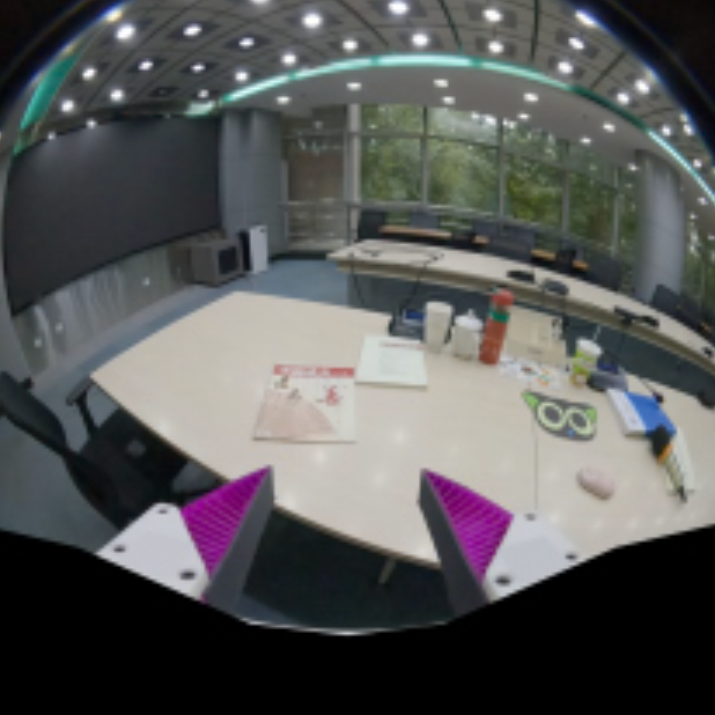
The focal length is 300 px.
**Question:** Depth order question: does the spot at (265, 439) come after the spot at (505, 303) going away from the camera?
A. No
B. Yes
**Answer:** A

**Question:** Depth order question: does the table at (220, 373) come after the spot at (112, 230) going away from the camera?
A. No
B. Yes
**Answer:** A

**Question:** Depth order question: does the spot at (435, 557) come after the spot at (324, 137) going away from the camera?
A. Yes
B. No
**Answer:** B

**Question:** Depth order question: does the spot at (314, 272) come after the spot at (123, 255) going away from the camera?
A. Yes
B. No
**Answer:** A

